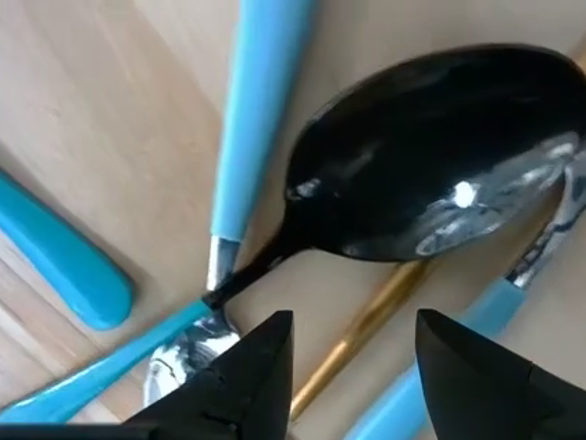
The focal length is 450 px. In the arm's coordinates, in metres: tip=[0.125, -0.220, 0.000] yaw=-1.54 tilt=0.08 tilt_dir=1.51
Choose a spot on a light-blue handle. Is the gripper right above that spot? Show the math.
Light-blue handle: at (493, 308)
Where the gripper would land: (359, 305)
Offset right in the picture ≈ 0.034 m
Offset up in the picture ≈ 0.002 m
Picture right, in the arm's axes = (cos(yaw), sin(yaw)) = (cos(-1.54), sin(-1.54)) = (0.031, -1.000)
Picture up, in the arm's axes = (-sin(yaw), cos(yaw)) = (1.000, 0.031)
Move = offset right × picture right + offset up × picture up = 0.034 × (0.031, -1.000) + 0.002 × (1.000, 0.031) = (0.003, -0.034) m
Target = tip + move = (0.125, -0.220) + (0.003, -0.034) = (0.128, -0.254) m
Distance to move = √(0.003² + (-0.034)²) = 0.034 m
Lined up (within 0.02 m)? 0.034 ≥ 0.02, so no
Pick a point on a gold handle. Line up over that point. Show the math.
Gold handle: at (378, 312)
Where the gripper would land: (359, 305)
Offset right in the picture ≈ 0.005 m
Offset up in the picture ≈ -0.002 m
Picture right, in the arm's axes = (cos(yaw), sin(yaw)) = (cos(-1.54), sin(-1.54)) = (0.031, -1.000)
Picture up, in the arm's axes = (-sin(yaw), cos(yaw)) = (1.000, 0.031)
Move = offset right × picture right + offset up × picture up = 0.005 × (0.031, -1.000) + (-0.002) × (1.000, 0.031) = (-0.002, -0.005) m
Target = tip + move = (0.125, -0.220) + (-0.002, -0.005) = (0.123, -0.225) m
Distance to move = √((-0.002)² + (-0.005)²) = 0.005 m
Lined up before moving (within 0.02 m)? 0.005 < 0.02, so yes
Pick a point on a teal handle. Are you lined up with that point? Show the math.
Teal handle: at (132, 346)
Where the gripper would land: (359, 305)
Offset right in the picture ≈ -0.064 m
Offset up in the picture ≈ -0.014 m
Picture right, in the arm's axes = (cos(yaw), sin(yaw)) = (cos(-1.54), sin(-1.54)) = (0.031, -1.000)
Picture up, in the arm's axes = (-sin(yaw), cos(yaw)) = (1.000, 0.031)
Move = offset right × picture right + offset up × picture up = -0.064 × (0.031, -1.000) + (-0.014) × (1.000, 0.031) = (-0.016, 0.064) m
Target = tip + move = (0.125, -0.220) + (-0.016, 0.064) = (0.109, -0.156) m
Distance to move = √((-0.016)² + 0.064²) = 0.066 m
Lined up (within 0.02 m)? 0.066 ≥ 0.02, so no
